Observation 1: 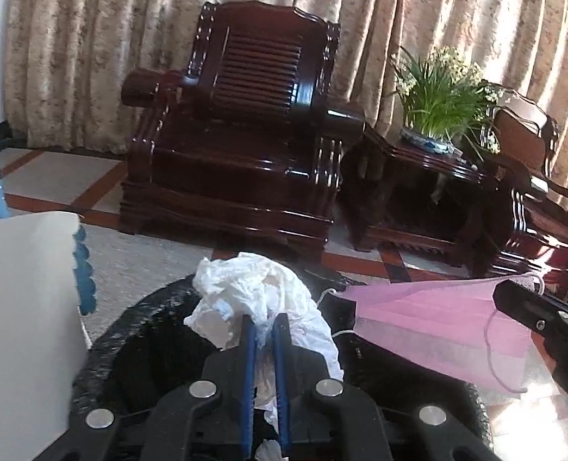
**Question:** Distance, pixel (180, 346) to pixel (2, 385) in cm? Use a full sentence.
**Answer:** The distance of pixel (180, 346) from pixel (2, 385) is about 17.6 cm.

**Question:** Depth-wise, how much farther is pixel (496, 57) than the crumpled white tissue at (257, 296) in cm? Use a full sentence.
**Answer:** The depth gap between the crumpled white tissue at (257, 296) and the farther pixel (496, 57) is 140.9 cm.

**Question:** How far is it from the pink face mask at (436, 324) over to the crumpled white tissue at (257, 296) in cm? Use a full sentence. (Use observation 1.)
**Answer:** Measured point to point, the pink face mask at (436, 324) and the crumpled white tissue at (257, 296) are 10.6 cm apart.

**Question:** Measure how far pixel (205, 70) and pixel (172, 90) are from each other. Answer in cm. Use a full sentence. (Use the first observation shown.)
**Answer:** From pixel (205, 70) to pixel (172, 90) it is 48.0 cm.

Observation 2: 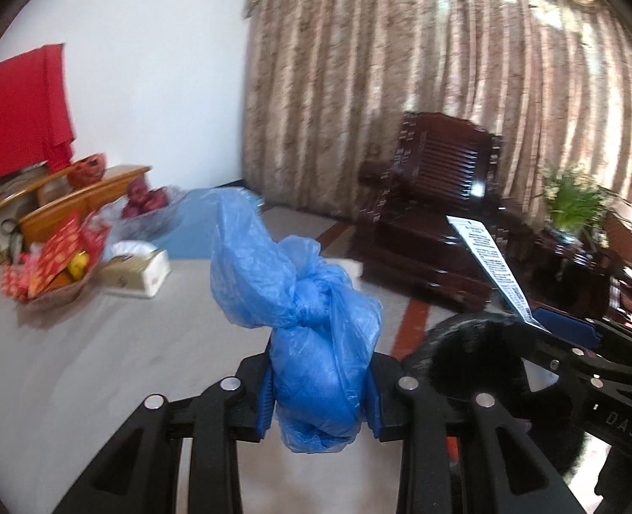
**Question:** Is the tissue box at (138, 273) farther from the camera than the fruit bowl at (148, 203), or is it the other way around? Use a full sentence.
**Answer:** Comparing the tissue box at (138, 273) with the fruit bowl at (148, 203), the object at greater depth is the fruit bowl.

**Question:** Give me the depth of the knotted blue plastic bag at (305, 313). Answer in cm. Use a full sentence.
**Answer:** From where the picture was taken, the knotted blue plastic bag at (305, 313) is about 9.0 cm away.

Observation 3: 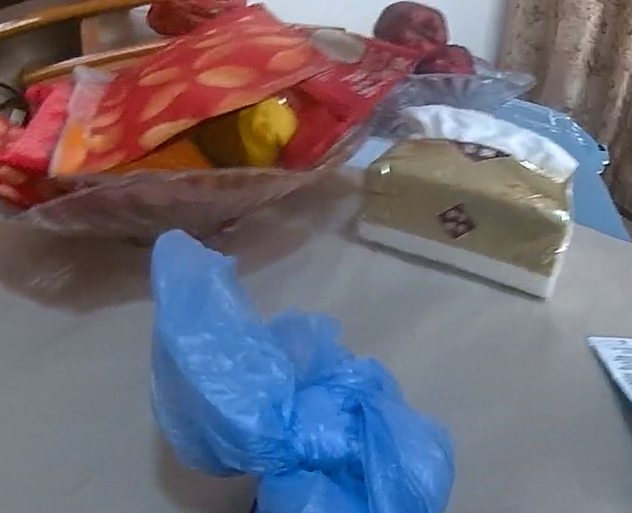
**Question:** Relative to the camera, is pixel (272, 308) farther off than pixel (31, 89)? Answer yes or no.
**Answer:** no

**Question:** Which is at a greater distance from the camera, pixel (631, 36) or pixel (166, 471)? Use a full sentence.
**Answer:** In terms of distance to the camera, between pixel (631, 36) and pixel (166, 471) the larger belongs to pixel (631, 36).

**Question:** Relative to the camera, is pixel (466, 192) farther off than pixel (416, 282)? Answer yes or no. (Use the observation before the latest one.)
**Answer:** yes

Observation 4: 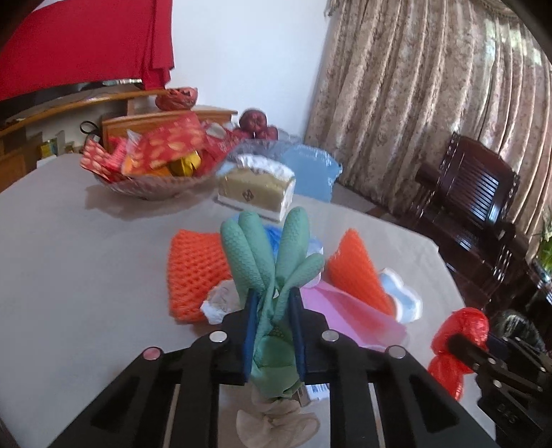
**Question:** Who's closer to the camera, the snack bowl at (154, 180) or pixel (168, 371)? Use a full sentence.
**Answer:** For the snack bowl at (154, 180) versus pixel (168, 371), closer to the camera is pixel (168, 371).

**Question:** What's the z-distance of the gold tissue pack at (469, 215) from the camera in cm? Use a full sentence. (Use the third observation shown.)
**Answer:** The distance between the camera and the gold tissue pack at (469, 215) comes out to 24.0 cm.

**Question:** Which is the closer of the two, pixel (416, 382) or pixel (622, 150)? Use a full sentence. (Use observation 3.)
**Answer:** In the comparison between pixel (416, 382) and pixel (622, 150), the closer to the camera is pixel (416, 382).

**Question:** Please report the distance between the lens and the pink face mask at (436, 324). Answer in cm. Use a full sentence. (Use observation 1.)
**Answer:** The depth of the pink face mask at (436, 324) is 16.2 cm.

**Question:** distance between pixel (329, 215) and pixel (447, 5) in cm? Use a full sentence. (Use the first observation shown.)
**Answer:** Measured in 3D, the distance from pixel (329, 215) to pixel (447, 5) is 147.8 cm.

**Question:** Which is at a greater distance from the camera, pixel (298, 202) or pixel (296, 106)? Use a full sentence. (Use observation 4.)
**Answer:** Comparing how far pixel (298, 202) and pixel (296, 106) are from the camera, the farther is pixel (296, 106).

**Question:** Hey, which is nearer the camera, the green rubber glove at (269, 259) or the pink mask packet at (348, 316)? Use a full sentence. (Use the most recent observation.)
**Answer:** Looking at the green rubber glove at (269, 259) and the pink mask packet at (348, 316), what sits nearer the lens is the green rubber glove.

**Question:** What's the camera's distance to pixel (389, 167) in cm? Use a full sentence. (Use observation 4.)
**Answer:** The camera is separated from pixel (389, 167) by 179.6 cm.

